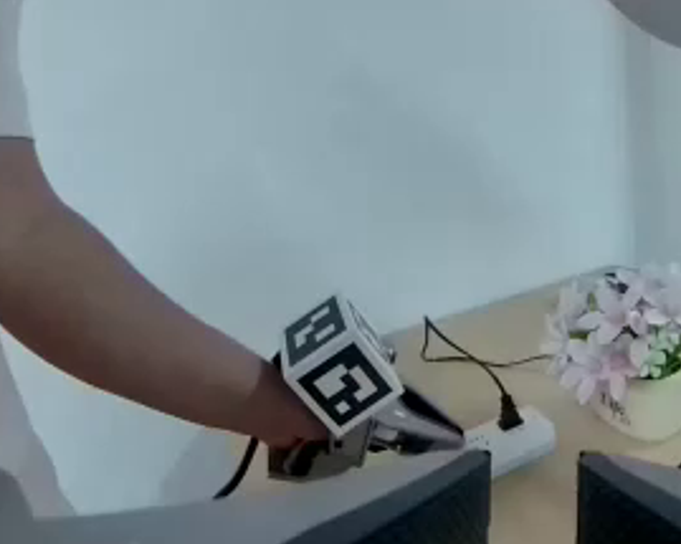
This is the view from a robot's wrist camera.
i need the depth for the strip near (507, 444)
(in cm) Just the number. 36.1
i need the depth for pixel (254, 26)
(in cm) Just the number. 71.8
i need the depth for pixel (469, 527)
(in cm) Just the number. 9.2
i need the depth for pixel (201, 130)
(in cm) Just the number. 73.4
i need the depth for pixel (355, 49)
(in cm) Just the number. 75.4
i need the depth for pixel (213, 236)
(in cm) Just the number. 76.4
